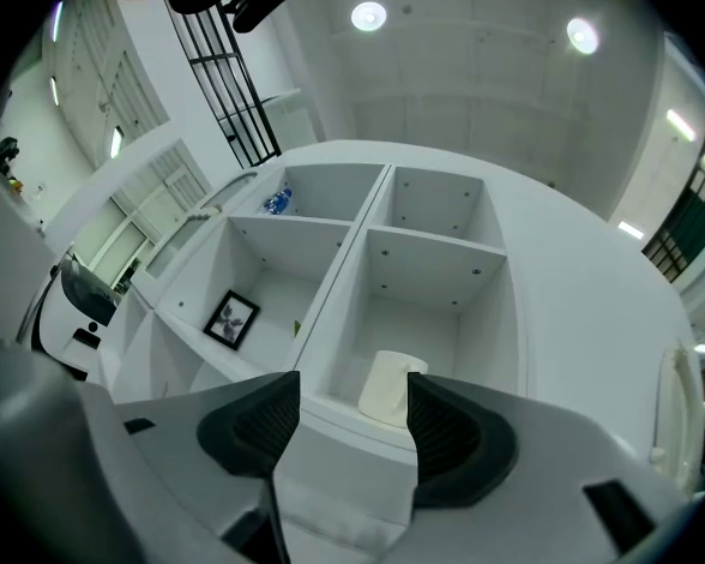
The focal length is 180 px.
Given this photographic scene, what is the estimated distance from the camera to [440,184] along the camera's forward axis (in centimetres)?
47.3

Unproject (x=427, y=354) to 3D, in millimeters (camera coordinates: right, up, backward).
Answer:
(185, -178, -410)

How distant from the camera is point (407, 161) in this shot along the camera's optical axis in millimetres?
1146

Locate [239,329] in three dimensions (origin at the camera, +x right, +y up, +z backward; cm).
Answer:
(-34.4, -14.3, -48.7)

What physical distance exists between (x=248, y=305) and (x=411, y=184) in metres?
0.633

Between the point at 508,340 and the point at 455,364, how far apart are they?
8.41 inches

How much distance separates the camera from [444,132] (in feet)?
9.080

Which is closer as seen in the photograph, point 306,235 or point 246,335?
point 306,235

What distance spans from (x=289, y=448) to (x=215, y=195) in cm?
87.5

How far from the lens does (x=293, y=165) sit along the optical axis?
59.3 centimetres

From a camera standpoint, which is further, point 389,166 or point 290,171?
point 290,171

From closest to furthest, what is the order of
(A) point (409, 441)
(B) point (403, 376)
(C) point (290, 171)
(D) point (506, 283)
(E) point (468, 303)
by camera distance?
(A) point (409, 441)
(B) point (403, 376)
(D) point (506, 283)
(E) point (468, 303)
(C) point (290, 171)

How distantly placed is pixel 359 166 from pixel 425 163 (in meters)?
0.866

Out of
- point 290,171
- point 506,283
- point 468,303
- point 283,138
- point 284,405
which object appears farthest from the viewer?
point 283,138

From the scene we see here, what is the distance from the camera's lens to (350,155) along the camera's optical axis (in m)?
1.406

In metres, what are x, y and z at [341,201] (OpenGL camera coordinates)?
(-0.042, 0.303, -0.643)

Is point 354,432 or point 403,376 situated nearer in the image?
point 354,432

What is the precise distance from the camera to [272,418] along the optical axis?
0.063m

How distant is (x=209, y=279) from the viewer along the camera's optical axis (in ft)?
1.427

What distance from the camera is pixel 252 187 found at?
0.514 meters

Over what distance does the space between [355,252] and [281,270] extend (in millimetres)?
393

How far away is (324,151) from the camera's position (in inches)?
65.34

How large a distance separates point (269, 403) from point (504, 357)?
0.960ft
